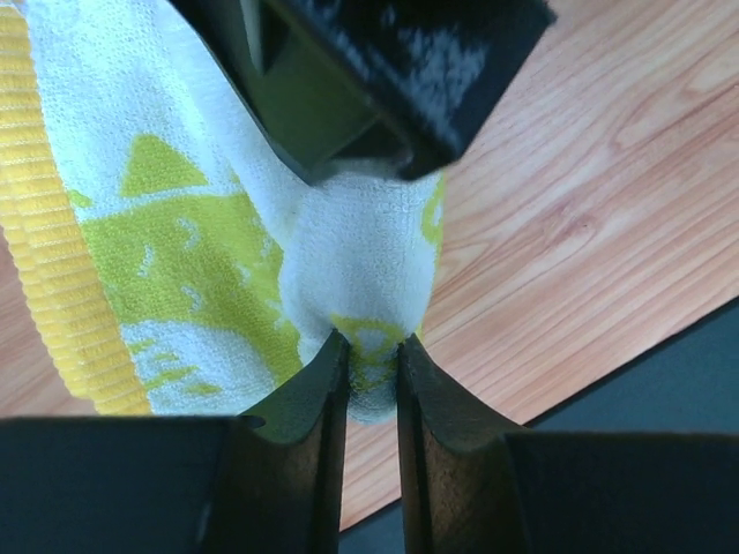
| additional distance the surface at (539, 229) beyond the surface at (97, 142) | 2.9 cm |
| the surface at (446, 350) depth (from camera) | 16.5 cm |
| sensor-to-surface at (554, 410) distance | 17.4 cm |
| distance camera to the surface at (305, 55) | 6.7 cm |
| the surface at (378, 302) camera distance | 11.8 cm |
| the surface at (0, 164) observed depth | 12.0 cm |
